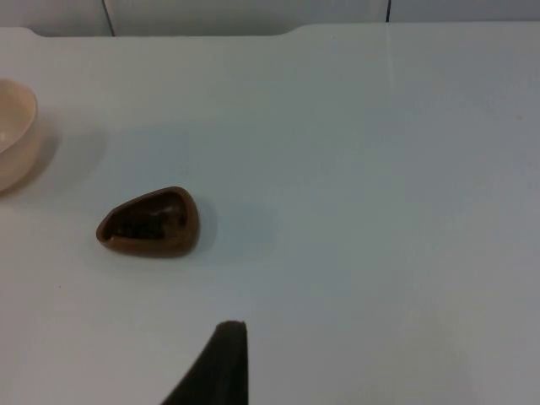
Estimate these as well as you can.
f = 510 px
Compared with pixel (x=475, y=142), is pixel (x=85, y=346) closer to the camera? Yes.
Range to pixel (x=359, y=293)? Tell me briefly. Depth: 44.4cm.
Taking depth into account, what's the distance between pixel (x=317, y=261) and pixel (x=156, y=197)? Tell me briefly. Straight line: 16.9cm.
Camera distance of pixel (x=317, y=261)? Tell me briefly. Depth: 46.8cm.
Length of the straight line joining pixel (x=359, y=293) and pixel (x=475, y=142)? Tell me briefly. Estimated: 23.5cm.
